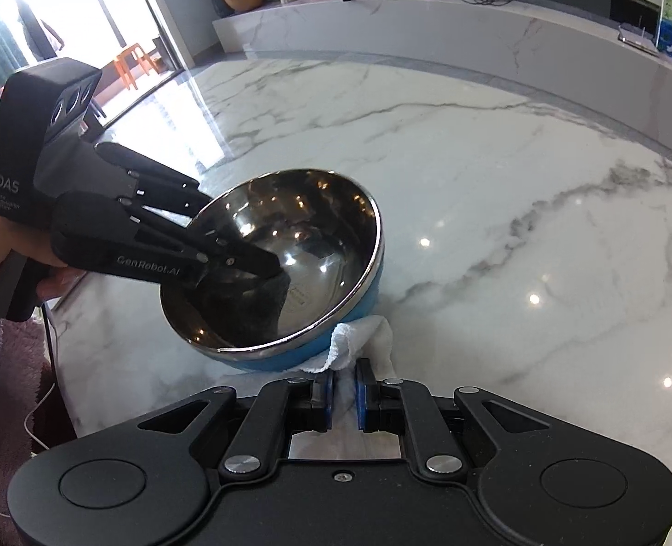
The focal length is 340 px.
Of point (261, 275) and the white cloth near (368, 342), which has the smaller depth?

white cloth near (368, 342)

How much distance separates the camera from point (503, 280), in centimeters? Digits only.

21.2

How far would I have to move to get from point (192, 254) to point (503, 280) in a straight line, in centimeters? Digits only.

19.2

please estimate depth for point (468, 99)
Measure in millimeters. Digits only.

345

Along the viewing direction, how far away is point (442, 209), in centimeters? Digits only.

25.8

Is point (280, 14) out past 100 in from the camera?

No.

